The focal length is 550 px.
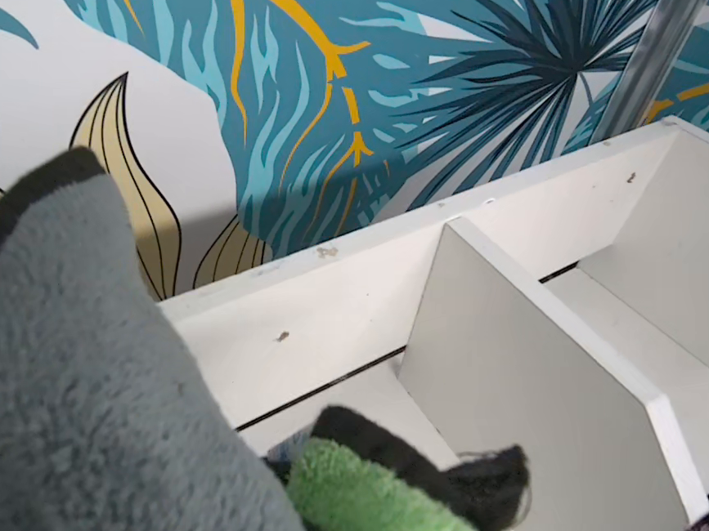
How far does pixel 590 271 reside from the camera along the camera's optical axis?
17.33 inches

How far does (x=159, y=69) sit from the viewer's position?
384 mm

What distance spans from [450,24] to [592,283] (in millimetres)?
256

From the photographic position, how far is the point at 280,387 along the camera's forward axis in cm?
26.0

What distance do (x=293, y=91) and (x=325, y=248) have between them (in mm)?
273

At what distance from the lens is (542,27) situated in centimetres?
61.8

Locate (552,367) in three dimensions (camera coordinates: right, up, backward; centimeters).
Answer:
(7.8, -4.0, -23.8)

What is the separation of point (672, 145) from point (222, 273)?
0.366 meters

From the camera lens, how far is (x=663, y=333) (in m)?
0.410

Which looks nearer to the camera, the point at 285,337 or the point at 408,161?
the point at 285,337

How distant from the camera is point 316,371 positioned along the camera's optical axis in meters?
0.272

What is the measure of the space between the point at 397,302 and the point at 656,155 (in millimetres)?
199

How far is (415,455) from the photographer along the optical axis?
0.266ft

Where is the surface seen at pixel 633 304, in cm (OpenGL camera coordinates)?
(18.8, -2.8, -41.9)

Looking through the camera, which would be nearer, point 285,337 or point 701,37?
point 285,337

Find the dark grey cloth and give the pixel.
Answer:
(90,412)

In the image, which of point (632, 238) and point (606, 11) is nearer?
point (632, 238)

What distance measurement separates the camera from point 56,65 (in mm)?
338
